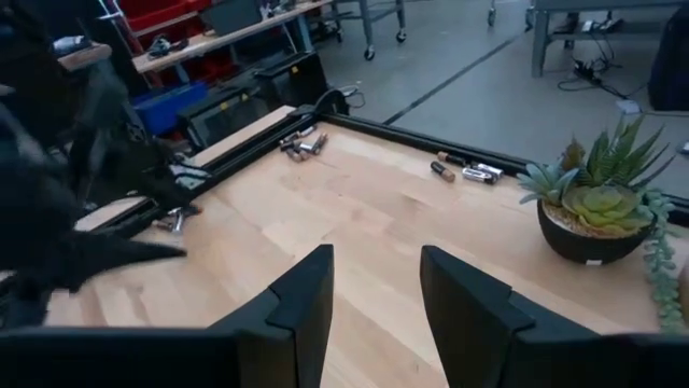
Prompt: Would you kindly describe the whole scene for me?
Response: Black gripper fingers reach over a light wooden tabletop with a dark raised edge. Batteries lie in small groups near the edges, and a bowl of succulents sits on the right. Behind the table is a workshop-like space with a grey floor, workbenches and assorted equipment.

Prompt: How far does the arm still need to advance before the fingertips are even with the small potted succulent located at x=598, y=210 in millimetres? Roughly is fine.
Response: The small potted succulent located at x=598, y=210 is 206mm ahead.

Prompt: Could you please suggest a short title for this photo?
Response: Robot gripper over a wooden workbench

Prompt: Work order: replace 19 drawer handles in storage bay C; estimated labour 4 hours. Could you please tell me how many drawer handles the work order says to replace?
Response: The work order says to replace 19 drawer handles.

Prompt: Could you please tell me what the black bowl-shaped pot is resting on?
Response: The light wooden tabletop

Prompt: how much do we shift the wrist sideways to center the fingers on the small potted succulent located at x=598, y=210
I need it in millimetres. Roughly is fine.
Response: About 227mm to the right, I think.

